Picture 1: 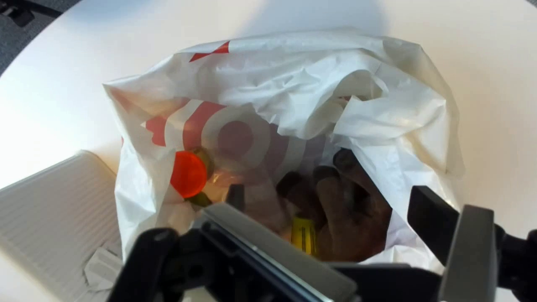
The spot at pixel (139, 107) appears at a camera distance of 30.5cm.
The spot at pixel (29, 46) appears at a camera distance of 36.6cm.
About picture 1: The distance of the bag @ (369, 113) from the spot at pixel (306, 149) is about 13.5cm.
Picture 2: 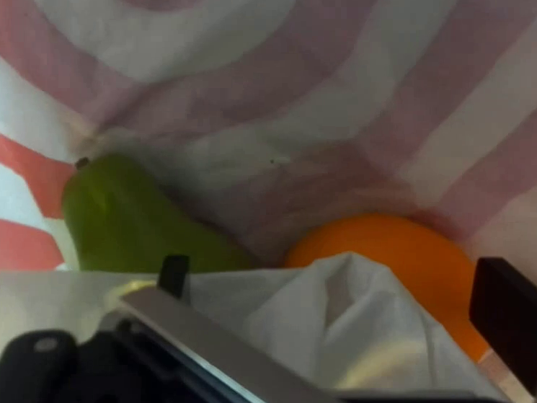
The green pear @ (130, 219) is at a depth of 18.0cm.
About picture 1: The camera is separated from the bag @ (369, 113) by 25.3cm.
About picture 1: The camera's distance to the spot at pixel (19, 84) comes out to 37.7cm.
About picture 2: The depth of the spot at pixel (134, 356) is 10.2cm.
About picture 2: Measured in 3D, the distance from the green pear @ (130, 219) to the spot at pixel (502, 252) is 14.8cm.
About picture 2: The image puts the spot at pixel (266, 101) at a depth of 17.8cm.
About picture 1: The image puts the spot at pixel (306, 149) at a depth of 38.0cm.
